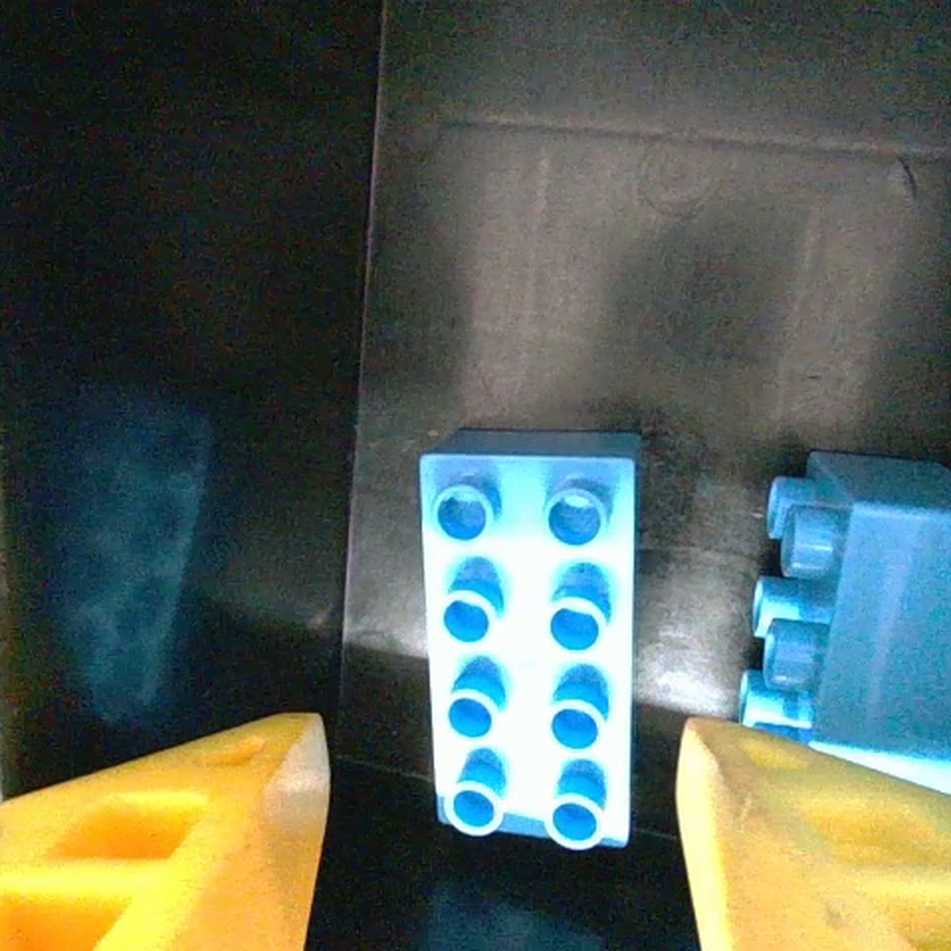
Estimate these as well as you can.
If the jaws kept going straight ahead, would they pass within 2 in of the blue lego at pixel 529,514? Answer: Yes.
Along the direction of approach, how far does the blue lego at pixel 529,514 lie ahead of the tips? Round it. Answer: 3 cm.
